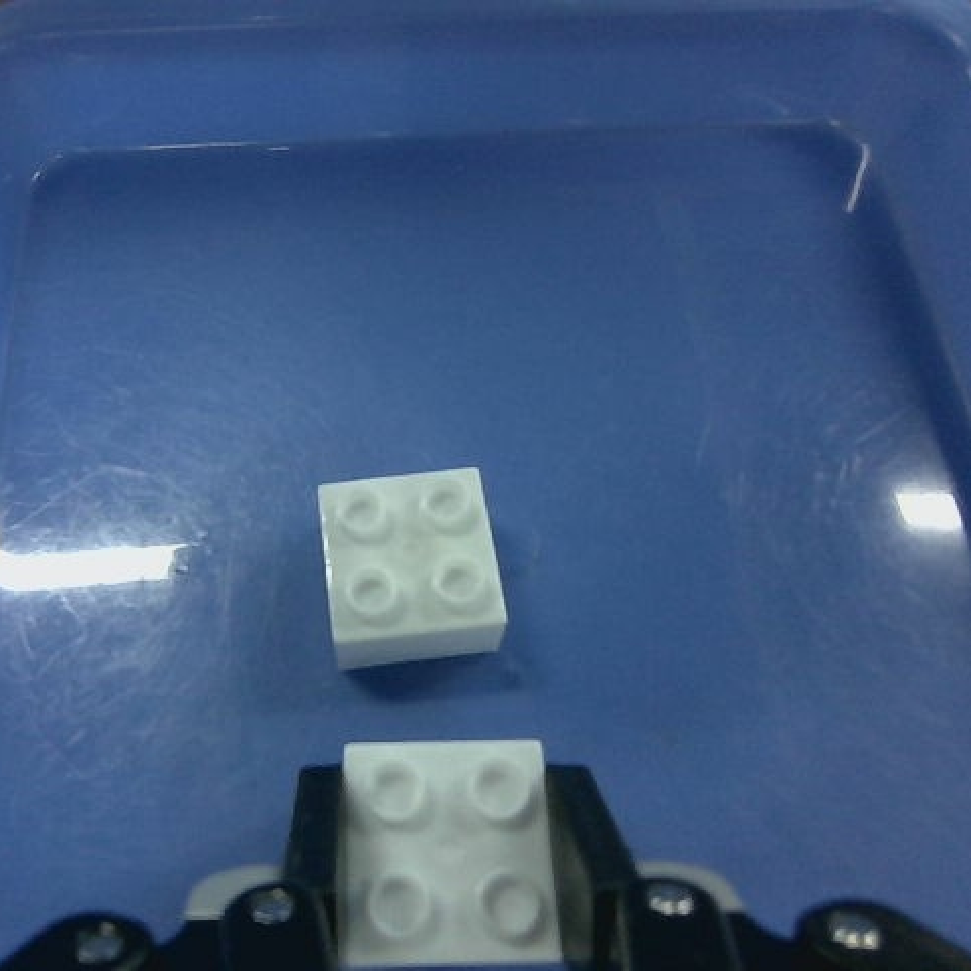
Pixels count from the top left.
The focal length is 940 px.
Fingertip proximity: the held block at pixel x=450, y=852 or the loose block at pixel x=411, y=569?
The held block
